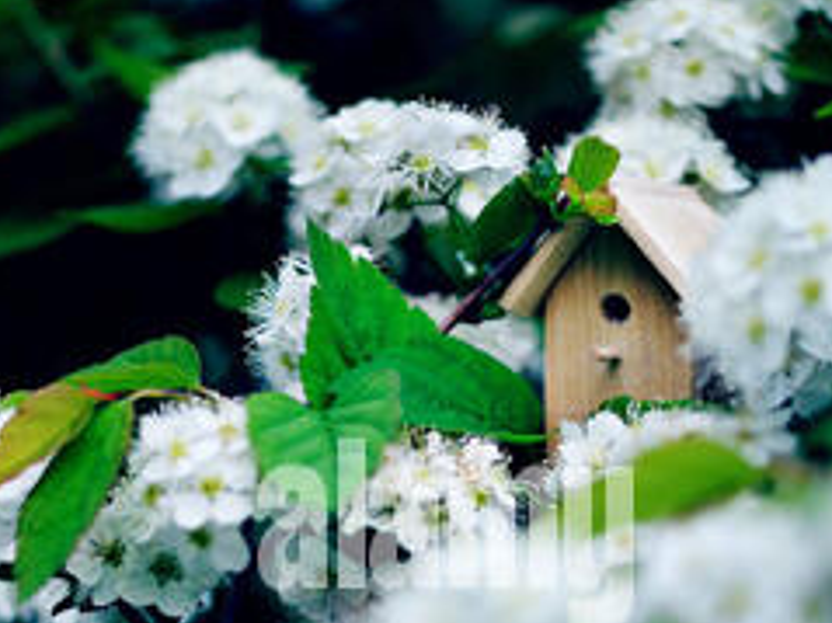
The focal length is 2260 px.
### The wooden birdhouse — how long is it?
Judging from the image, the wooden birdhouse is about 51 millimetres long.

